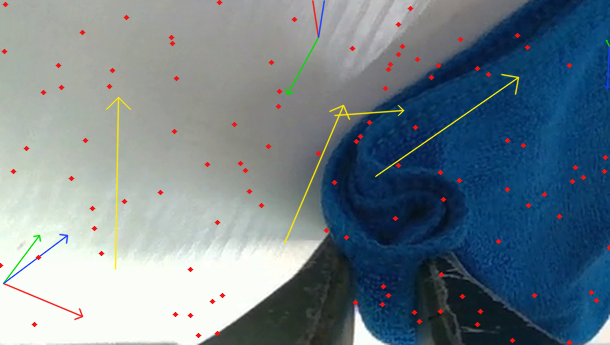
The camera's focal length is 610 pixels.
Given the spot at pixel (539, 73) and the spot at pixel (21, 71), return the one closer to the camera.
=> spot at pixel (21, 71)
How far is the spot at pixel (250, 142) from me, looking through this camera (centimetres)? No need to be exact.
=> 12
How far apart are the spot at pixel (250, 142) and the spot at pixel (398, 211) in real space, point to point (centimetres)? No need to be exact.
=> 4
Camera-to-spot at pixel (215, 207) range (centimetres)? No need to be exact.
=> 13
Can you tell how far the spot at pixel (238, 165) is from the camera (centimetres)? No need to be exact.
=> 12
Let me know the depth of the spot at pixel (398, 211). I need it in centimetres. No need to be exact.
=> 13
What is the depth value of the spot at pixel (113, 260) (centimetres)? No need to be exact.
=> 13
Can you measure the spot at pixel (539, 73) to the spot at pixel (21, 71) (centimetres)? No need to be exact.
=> 10
